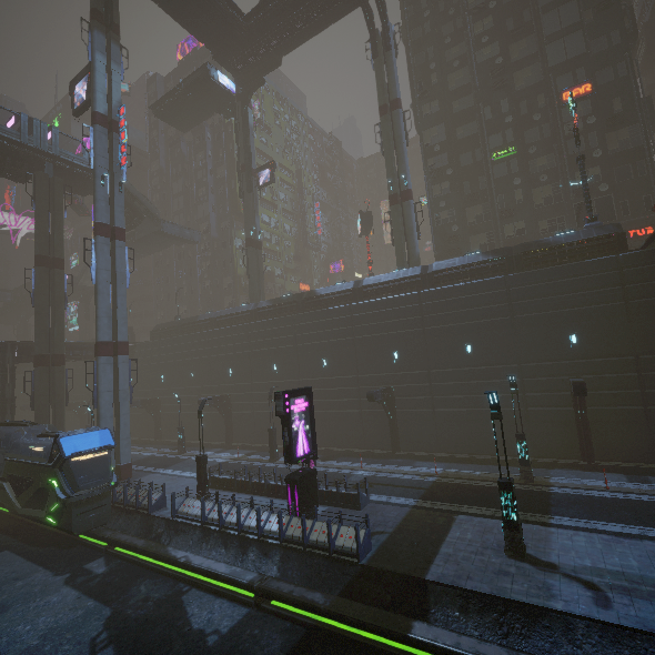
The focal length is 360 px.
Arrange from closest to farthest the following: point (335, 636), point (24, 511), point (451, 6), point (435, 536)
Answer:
point (335, 636) → point (435, 536) → point (24, 511) → point (451, 6)

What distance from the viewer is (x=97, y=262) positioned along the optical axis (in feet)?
87.4

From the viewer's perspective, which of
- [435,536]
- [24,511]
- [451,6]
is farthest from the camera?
[451,6]

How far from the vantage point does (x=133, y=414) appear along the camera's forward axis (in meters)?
46.2

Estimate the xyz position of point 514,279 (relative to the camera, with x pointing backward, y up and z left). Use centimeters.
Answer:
(-2333, 322, -1246)

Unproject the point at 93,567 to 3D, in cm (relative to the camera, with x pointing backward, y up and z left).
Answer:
(-1650, -1091, 1059)

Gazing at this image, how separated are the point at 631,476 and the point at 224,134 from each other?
6251cm

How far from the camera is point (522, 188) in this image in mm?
32017

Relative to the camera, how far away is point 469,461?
23060 millimetres

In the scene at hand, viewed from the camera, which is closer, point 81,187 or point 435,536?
point 435,536

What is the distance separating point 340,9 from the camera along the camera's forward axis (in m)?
34.2

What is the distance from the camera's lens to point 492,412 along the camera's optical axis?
1274 centimetres

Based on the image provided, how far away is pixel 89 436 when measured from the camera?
65.1 feet

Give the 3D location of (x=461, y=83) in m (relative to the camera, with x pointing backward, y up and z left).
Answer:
(-36.86, 25.72, -14.15)

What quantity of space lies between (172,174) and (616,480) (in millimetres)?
67927

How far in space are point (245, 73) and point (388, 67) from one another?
55.5 feet

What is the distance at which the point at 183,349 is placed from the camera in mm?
41406

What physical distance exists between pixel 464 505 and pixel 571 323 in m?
13.3

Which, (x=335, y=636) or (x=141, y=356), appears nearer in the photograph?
(x=335, y=636)

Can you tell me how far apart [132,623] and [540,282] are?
2636 centimetres

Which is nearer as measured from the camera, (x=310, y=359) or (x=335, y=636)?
(x=335, y=636)

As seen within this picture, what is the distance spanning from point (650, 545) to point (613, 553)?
4.82ft

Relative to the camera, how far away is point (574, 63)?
99.0 feet
